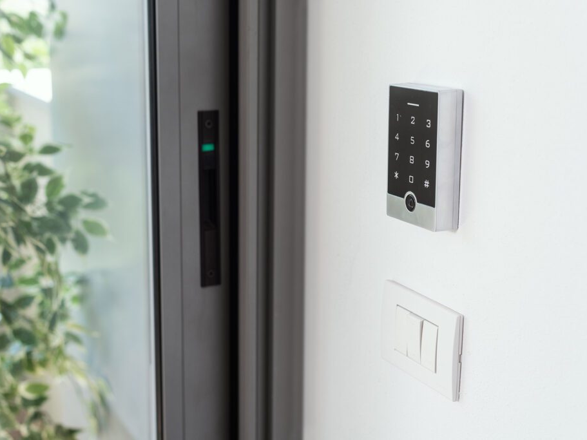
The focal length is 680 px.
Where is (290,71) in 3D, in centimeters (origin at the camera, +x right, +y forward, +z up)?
(0, 92, 20)

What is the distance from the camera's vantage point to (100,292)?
1007 mm

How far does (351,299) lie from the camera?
849mm

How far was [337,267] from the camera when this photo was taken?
2.86 ft

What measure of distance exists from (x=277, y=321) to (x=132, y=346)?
0.76ft

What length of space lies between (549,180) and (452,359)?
0.21 meters

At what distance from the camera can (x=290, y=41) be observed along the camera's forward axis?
91 centimetres

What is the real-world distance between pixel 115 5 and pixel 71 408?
1.94 ft

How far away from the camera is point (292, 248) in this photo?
97 centimetres

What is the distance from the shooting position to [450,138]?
2.09ft

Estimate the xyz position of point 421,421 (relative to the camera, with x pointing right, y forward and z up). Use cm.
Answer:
(14, 74, -22)

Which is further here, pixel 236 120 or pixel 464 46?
pixel 236 120

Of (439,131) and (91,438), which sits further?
(91,438)

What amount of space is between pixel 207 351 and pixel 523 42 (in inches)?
26.2

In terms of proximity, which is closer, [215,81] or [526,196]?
[526,196]

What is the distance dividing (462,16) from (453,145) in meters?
0.12

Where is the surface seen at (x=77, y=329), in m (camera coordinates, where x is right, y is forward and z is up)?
(-0.32, 1.01, -0.16)

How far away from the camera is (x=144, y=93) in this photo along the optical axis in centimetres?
95

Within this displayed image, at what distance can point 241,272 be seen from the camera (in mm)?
980

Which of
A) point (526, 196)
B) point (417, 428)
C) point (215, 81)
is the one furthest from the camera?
point (215, 81)

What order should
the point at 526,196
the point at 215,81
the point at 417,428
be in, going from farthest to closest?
the point at 215,81 > the point at 417,428 > the point at 526,196

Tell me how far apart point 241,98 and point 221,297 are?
300mm

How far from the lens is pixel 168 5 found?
898mm
